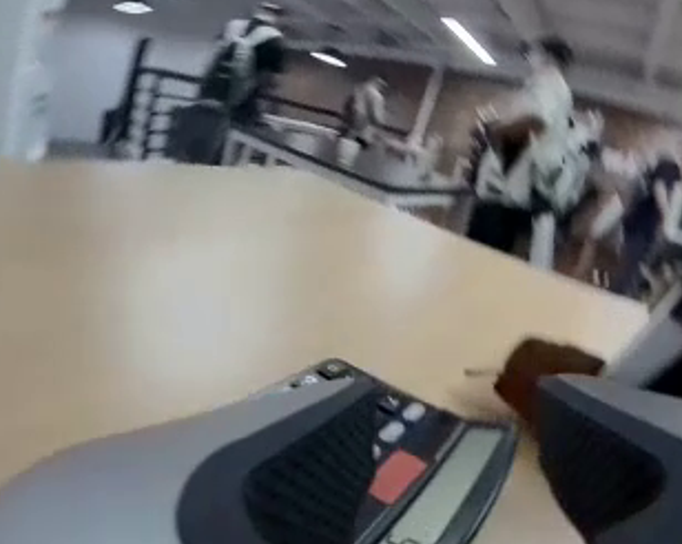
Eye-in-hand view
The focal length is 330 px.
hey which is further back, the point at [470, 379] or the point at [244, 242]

The point at [244, 242].

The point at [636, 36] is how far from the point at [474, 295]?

That's roughly 431.2 centimeters.

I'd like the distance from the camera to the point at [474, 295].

Around 43.8 centimeters.

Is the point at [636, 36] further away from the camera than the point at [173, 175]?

yes

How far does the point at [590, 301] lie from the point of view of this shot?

46.0 centimeters, roughly.

